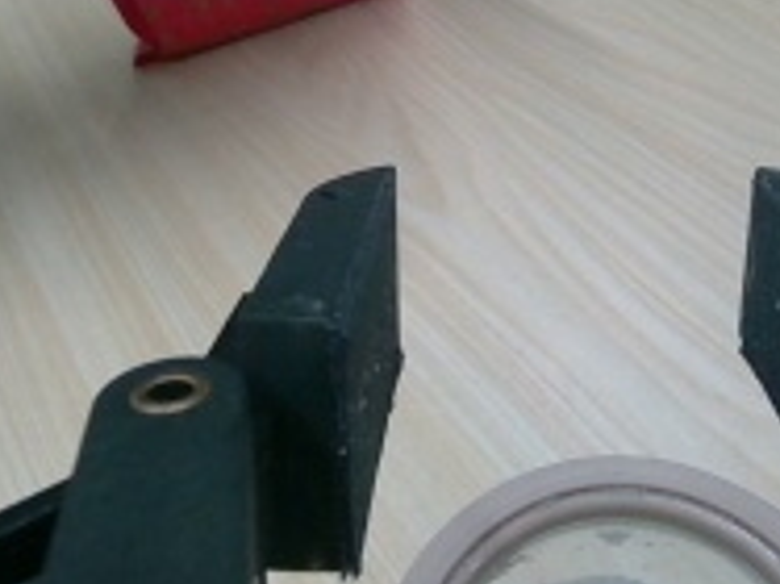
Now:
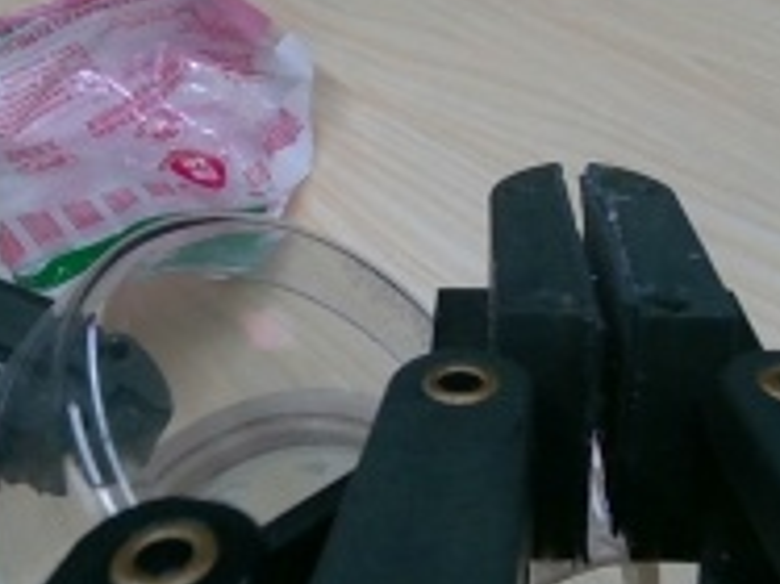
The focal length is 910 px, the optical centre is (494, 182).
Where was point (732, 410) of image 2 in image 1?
on the gripper
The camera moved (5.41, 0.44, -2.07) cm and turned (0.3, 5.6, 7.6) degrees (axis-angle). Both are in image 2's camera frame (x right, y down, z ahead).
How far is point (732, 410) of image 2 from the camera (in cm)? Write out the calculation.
Same point in image 1: it moves with the camera, so can't triangulate
Depth ≈ 6.8 cm
